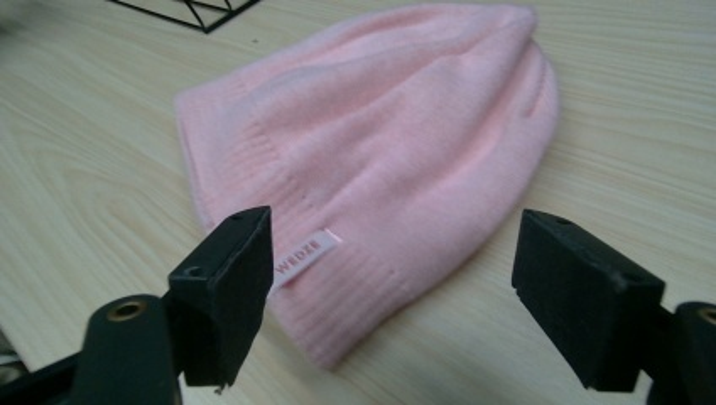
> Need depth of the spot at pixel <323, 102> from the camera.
approx. 18.6 cm
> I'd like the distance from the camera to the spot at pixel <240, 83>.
approx. 22.8 cm
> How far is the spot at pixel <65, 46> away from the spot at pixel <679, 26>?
approx. 50.0 cm
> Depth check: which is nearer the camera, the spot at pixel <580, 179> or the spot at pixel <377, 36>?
the spot at pixel <580, 179>
